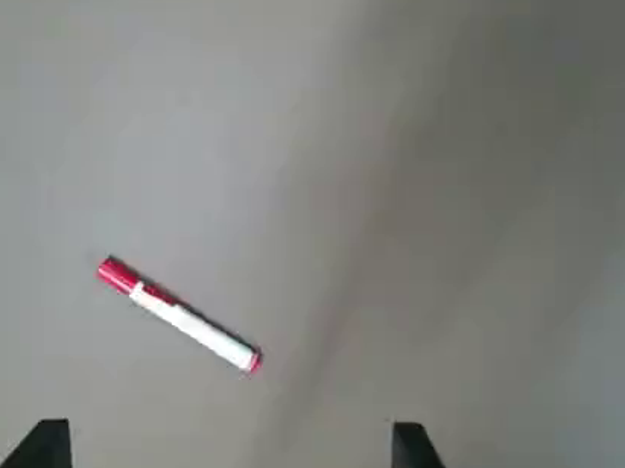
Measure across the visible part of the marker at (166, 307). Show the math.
Actual size ≈ 13.9 cm
Edge pixels: (100, 264), (257, 366)
Size in the image = √((257 - 100)² + (366 - 264)²) = 187 px
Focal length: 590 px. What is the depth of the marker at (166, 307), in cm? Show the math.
Distance from the camera = focal length · actual size / size in the image = 590 · 13.9 / 187 = 43.9 cm
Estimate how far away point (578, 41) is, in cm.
38.6
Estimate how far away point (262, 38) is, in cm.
39.7
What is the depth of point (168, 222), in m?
0.431
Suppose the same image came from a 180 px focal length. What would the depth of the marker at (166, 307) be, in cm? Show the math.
Distance from the camera = focal length · actual size / size in the image = 180 · 13.9 / 187 = 13.4 cm
